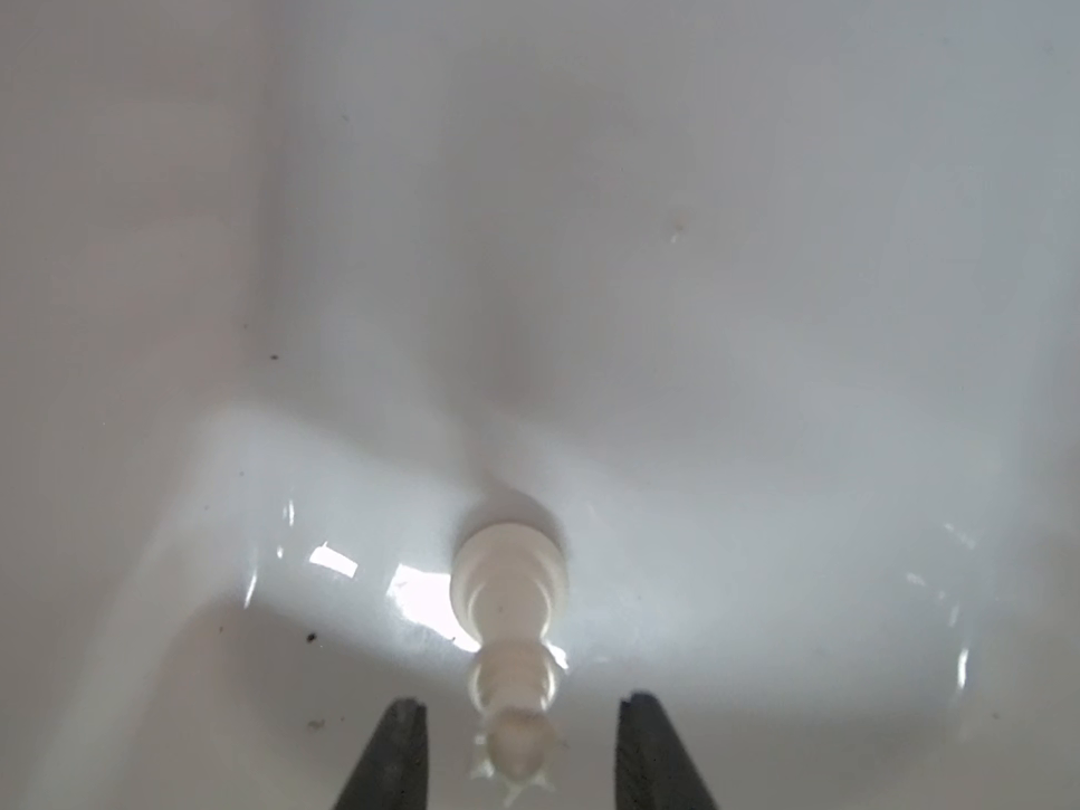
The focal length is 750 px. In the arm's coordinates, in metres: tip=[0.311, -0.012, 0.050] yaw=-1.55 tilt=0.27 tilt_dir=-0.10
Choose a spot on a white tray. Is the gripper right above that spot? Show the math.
White tray: pixel (990, 136)
Spot straight below the gripper: (516, 645)
Offset right in the image ≈ 0.074 m
Offset up in the image ≈ 0.071 m
Image right, in the arm's axes = (cos(yaw), sin(yaw)) = (cos(-1.55), sin(-1.55)) = (0.021, -1.000)
Image up, in the arm's axes = (-sin(yaw), cos(yaw)) = (1.000, 0.021)
Move = offset right · image right + offset up · image up = 0.074 · (0.021, -1.000) + 0.071 · (1.000, 0.021) = (0.073, -0.073) m
Goal = tip + move = (0.311, -0.012) + (0.073, -0.073) = (0.384, -0.085) m
Distance to move = √(0.073² + (-0.073)²) = 0.103 m
Lined up (within 0.02 m)? 0.103 ≥ 0.02, so no
